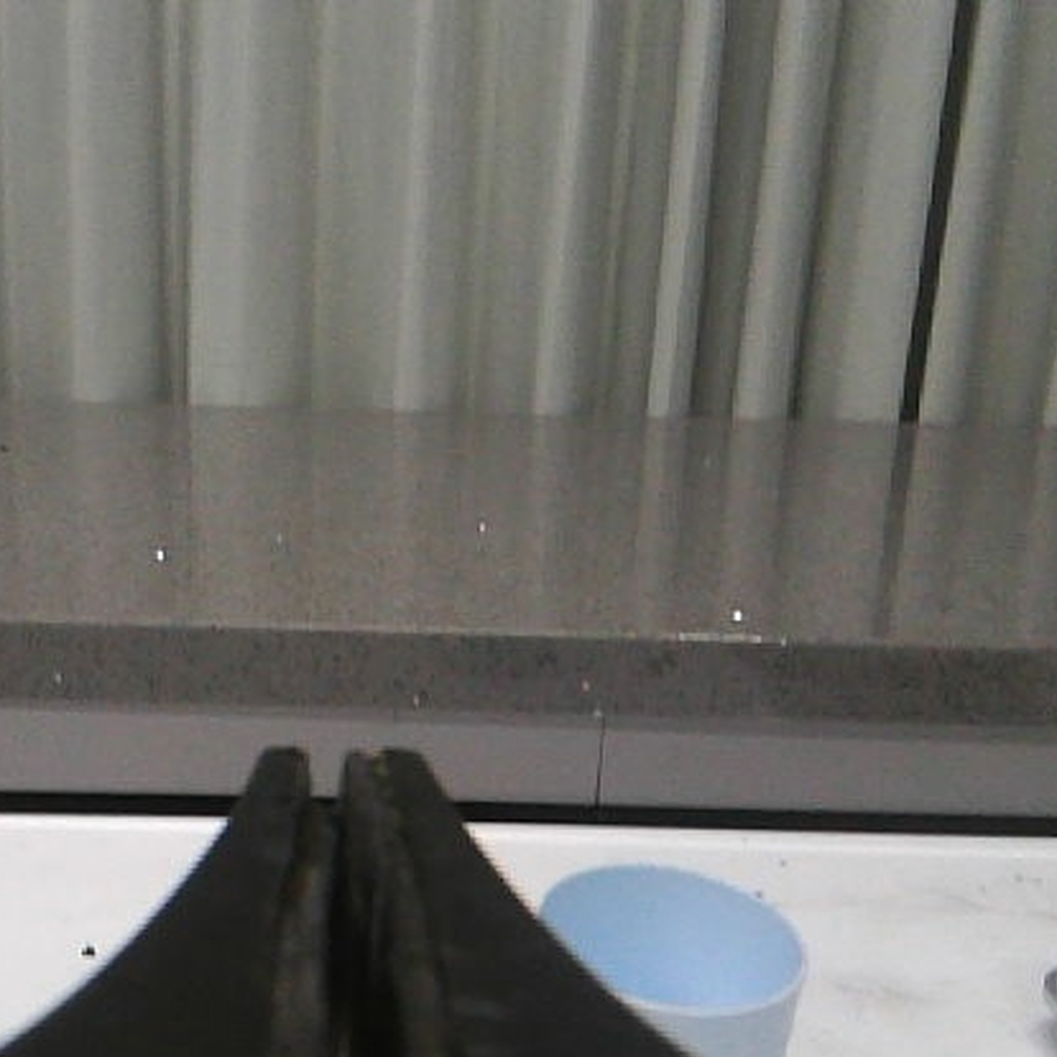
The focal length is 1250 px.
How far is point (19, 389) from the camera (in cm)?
117.8
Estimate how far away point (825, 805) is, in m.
0.603
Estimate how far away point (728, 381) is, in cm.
119.6
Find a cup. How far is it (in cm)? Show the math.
Location: (705, 963)
Edges: (578, 876), (791, 1022)
Size in pixels = sqrt((791 - 578)^2 + (1022 - 876)^2) = 258 px
Physical size: about 7.6 cm
Distance from the camera = focal length * physical size / size in pixels = 1250 * 7.6 / 258 = 36.8 cm
